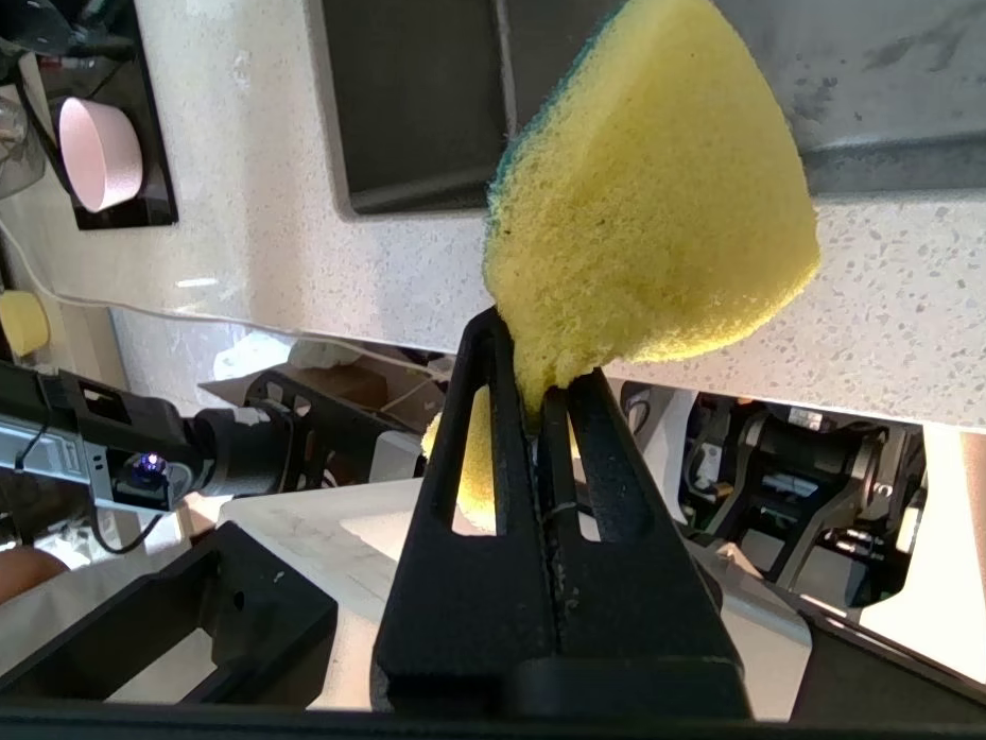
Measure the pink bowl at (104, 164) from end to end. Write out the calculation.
Physical size ≈ 11.8 cm
Opposite edges: (85, 100), (117, 204)
Apparent size = √((117 - 85)² + (204 - 100)²) = 109 px
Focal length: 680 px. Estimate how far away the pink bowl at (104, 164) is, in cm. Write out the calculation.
Distance = focal length · physical size / apparent size = 680 · 11.8 / 109 = 73.6 cm
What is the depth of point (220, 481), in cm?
64.6
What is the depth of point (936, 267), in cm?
30.0
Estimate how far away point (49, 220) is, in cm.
106.9
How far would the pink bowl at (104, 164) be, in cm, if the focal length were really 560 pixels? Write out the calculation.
Distance = focal length · physical size / apparent size = 560 · 11.8 / 109 = 60.6 cm
